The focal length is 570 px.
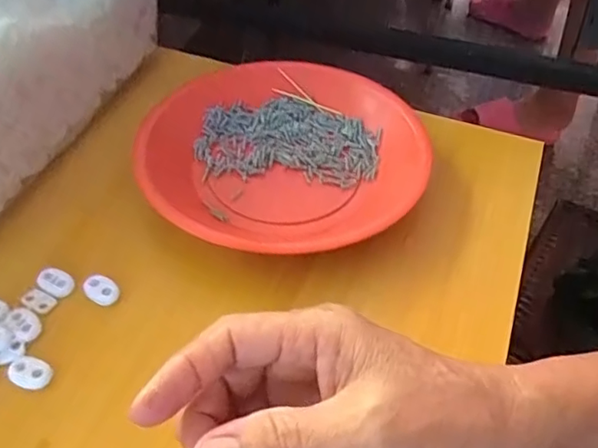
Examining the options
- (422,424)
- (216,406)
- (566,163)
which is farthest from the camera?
(566,163)

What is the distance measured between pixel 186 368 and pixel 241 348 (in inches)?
0.88

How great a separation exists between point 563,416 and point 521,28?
171.8 centimetres

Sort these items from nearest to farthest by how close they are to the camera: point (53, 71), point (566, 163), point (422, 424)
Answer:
point (422, 424) → point (53, 71) → point (566, 163)

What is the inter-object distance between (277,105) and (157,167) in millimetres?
121

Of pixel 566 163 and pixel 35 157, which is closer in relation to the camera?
pixel 35 157

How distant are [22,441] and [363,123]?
0.299m

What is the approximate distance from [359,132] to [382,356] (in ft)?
0.787

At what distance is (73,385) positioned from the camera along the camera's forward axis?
297mm

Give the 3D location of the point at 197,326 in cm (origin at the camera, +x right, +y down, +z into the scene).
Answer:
(-5.7, 5.7, 32.1)

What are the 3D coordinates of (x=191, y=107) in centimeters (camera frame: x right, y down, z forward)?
(-8.0, -8.7, 42.8)

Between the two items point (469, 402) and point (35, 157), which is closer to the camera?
point (469, 402)

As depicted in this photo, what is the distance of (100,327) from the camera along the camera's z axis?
31.9 cm

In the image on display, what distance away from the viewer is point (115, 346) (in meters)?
0.314

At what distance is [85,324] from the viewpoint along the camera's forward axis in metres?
0.319

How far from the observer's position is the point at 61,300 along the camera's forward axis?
32.6 cm

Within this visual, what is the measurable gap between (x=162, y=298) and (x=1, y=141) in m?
0.133

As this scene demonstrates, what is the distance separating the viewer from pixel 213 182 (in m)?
0.395

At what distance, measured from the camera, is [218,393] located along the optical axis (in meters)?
0.233

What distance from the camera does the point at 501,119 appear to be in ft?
4.072

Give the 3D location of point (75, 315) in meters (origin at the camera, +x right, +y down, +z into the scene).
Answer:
(-0.125, 0.051, 0.321)

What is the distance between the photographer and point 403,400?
204mm

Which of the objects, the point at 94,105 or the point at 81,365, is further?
the point at 94,105
